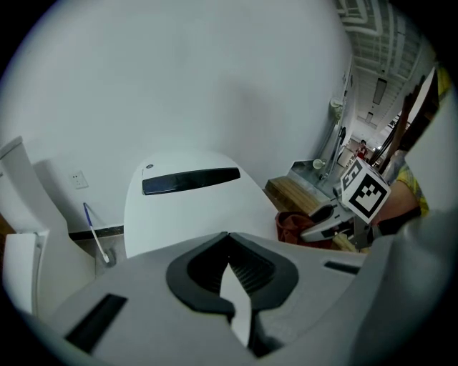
Give your best guess for how wide the long dark panel at x=189, y=180 is.
[A] 0.051 meters
[B] 0.015 meters
[C] 0.093 meters
[D] 0.028 meters

A

